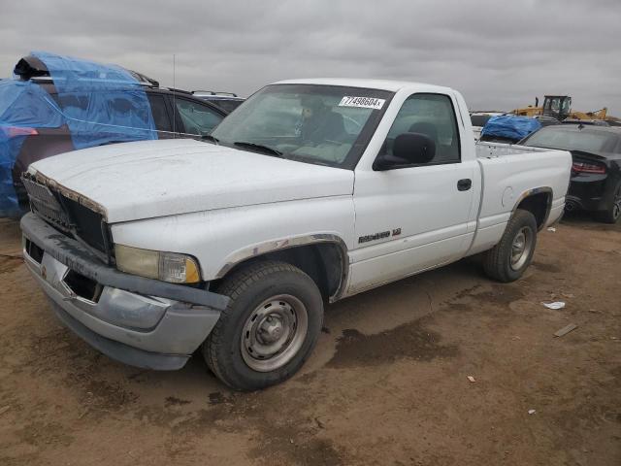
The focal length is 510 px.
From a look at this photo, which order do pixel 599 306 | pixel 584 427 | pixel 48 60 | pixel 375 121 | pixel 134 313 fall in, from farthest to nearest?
pixel 48 60 → pixel 599 306 → pixel 375 121 → pixel 584 427 → pixel 134 313

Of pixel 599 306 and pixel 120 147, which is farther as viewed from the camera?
pixel 599 306

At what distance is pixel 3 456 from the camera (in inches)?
96.4

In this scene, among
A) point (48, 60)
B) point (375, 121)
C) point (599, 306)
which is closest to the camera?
point (375, 121)

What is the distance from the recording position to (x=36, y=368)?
125 inches

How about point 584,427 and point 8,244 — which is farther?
point 8,244

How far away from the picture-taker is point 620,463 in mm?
2713

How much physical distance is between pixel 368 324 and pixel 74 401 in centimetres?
221

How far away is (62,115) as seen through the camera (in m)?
5.64

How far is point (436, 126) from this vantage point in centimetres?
411

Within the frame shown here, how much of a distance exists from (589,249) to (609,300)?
2.30 m

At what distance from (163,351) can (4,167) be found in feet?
11.9

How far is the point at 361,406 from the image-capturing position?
9.95ft

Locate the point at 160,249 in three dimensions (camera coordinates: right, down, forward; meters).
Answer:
(-0.74, 0.08, 2.51)

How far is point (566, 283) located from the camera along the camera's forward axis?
18.2ft

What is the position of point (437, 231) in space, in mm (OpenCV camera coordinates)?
(1002, -12, 4047)

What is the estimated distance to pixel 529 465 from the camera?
2633mm

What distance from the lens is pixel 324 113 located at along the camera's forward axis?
3.74 m

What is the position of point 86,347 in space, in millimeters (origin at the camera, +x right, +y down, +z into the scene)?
(-1511, 770, 3455)

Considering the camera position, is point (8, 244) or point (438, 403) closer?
point (438, 403)

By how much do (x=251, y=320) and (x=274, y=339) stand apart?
0.80 feet

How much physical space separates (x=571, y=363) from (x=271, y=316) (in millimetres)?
2290

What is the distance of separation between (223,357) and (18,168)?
364cm
